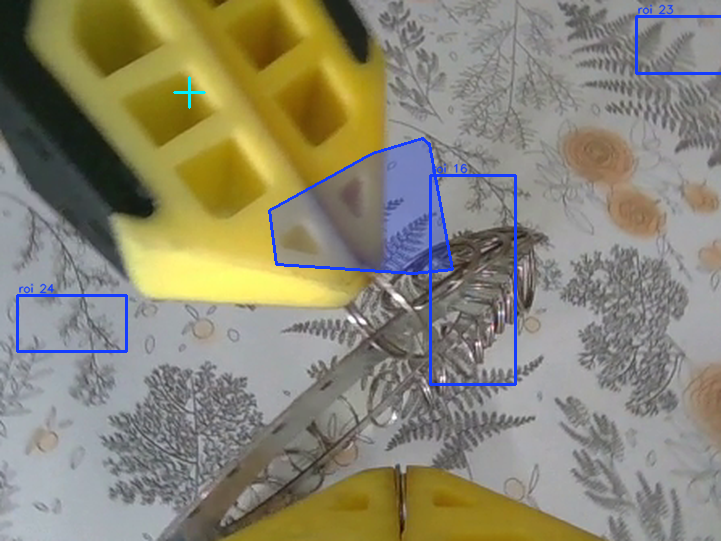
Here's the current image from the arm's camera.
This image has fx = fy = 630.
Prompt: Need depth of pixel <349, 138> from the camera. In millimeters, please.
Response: 99

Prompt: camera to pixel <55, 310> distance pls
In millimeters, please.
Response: 279

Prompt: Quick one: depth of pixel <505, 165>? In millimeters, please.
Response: 330

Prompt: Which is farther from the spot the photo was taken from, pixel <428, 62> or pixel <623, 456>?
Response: pixel <428, 62>

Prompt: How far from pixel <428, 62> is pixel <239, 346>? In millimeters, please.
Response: 209

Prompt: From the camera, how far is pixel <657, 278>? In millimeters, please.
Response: 292

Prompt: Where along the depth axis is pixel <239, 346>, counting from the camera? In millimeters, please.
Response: 271

